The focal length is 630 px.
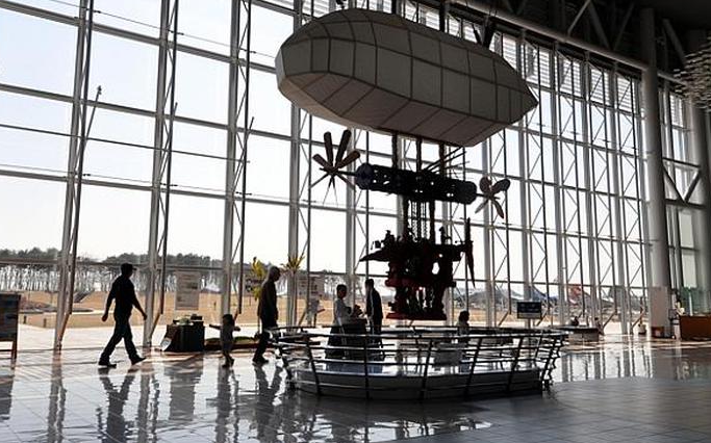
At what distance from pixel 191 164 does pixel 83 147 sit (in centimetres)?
236

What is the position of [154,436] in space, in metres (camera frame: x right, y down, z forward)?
(-1.51, 1.62, 4.77)

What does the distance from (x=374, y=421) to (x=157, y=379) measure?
368cm

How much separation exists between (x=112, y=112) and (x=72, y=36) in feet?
5.78

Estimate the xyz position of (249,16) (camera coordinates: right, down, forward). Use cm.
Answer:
(-252, -488, 1484)

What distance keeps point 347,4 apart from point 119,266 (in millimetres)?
8997

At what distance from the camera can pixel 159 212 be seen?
1359 cm

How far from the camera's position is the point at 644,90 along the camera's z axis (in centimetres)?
2406

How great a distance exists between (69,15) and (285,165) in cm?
579

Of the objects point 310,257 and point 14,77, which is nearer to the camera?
point 14,77

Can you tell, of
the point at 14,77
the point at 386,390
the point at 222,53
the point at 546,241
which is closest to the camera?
the point at 386,390

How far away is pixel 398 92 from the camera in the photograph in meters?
8.08

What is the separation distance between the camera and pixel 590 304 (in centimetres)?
2166

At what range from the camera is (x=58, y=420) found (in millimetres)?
5234

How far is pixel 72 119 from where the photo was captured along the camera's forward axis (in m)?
12.8

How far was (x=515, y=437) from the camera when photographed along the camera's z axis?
504cm

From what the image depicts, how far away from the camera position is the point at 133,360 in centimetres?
951

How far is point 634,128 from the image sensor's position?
957 inches

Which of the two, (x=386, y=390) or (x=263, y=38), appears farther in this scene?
(x=263, y=38)

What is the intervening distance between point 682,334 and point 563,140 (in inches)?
303

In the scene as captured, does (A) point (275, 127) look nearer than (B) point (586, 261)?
Yes

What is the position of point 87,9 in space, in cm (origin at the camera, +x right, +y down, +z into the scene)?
(-557, -441, 1288)

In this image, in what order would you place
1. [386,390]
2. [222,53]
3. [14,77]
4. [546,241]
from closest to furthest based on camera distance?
[386,390], [14,77], [222,53], [546,241]
